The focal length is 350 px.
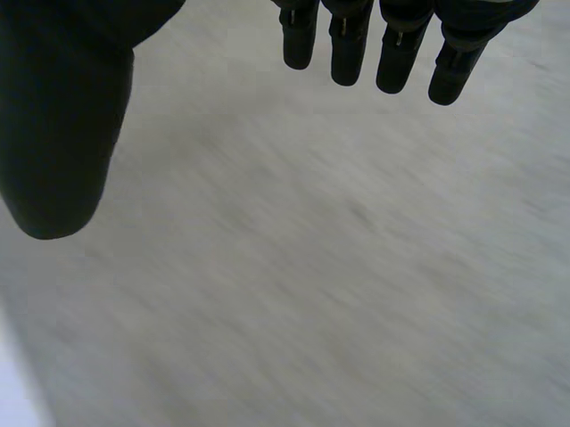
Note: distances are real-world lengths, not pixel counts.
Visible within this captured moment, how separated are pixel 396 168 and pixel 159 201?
42.1 cm

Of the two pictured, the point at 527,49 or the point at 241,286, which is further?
the point at 527,49

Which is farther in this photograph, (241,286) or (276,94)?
(276,94)

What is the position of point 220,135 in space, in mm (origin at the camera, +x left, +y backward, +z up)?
(117, -639, 143)

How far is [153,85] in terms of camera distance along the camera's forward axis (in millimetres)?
662

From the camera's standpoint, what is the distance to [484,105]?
2.238 ft

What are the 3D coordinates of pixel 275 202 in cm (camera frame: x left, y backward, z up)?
(1.7, -60.5, 1.8)

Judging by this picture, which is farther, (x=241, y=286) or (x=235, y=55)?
(x=235, y=55)

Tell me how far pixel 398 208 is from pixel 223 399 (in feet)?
1.36

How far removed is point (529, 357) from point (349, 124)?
1.591 feet

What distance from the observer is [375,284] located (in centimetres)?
57.3

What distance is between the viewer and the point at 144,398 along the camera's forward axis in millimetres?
510

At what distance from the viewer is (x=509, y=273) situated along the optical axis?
588mm

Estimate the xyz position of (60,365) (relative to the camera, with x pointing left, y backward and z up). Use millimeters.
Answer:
(335, -517, -228)

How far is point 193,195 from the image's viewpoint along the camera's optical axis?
0.60 meters

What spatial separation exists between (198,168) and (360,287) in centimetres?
34.2

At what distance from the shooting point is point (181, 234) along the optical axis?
0.58 meters

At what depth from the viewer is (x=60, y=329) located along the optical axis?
20.92 inches

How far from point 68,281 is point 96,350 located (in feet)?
0.39

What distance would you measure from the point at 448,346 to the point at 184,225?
465mm

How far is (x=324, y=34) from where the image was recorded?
71.5 cm
